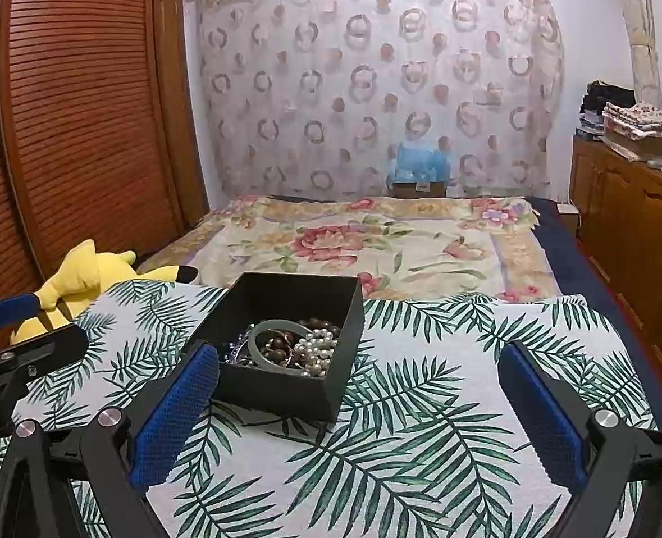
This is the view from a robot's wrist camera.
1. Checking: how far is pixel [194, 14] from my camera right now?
About 1.77 meters from the camera.
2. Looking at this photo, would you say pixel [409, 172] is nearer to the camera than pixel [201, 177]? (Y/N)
Y.
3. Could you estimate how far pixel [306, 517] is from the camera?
The depth is 0.19 meters.
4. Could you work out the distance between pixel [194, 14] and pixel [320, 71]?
Looks like 1.05 meters.
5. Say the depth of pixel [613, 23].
That's 1.12 meters.
